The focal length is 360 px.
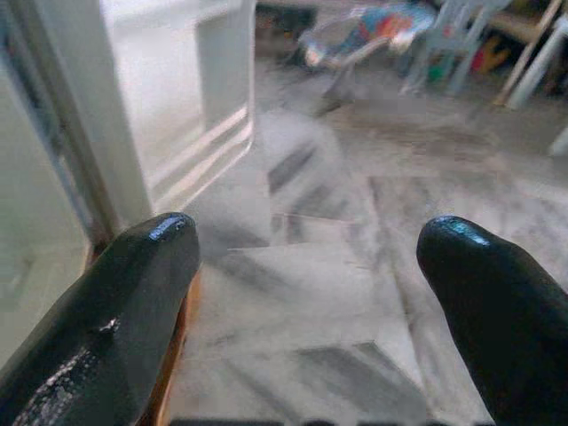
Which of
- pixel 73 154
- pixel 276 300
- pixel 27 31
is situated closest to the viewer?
pixel 27 31

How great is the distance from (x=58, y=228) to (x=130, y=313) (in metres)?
0.689

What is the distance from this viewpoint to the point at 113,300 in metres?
0.062

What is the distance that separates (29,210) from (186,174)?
265mm

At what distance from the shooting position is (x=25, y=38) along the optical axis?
0.450 m

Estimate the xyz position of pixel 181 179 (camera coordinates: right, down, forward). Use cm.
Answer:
(-20.3, -6.5, 69.7)

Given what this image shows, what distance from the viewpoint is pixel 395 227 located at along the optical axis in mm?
1171

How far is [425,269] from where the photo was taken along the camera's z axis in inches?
4.07

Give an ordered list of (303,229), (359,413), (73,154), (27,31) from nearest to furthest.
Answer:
1. (27,31)
2. (73,154)
3. (359,413)
4. (303,229)

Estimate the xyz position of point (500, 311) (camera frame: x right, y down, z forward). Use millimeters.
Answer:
(43, 20, 72)

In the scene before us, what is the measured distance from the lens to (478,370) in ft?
0.257

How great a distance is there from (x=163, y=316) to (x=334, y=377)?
2.721 feet

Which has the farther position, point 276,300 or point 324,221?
point 324,221

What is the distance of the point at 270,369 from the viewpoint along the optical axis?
82.0cm

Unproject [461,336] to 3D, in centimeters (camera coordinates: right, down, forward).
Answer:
(4.1, 2.9, 8.6)

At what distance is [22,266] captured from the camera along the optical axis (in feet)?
2.054

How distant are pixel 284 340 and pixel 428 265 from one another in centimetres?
82.2

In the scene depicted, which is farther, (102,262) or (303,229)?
(303,229)

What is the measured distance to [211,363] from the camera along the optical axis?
0.818 meters

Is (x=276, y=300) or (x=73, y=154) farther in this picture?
(x=276, y=300)

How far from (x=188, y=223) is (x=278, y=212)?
42.14 inches

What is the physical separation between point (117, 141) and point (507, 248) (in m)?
0.581

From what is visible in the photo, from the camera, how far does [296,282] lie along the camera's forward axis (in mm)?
981
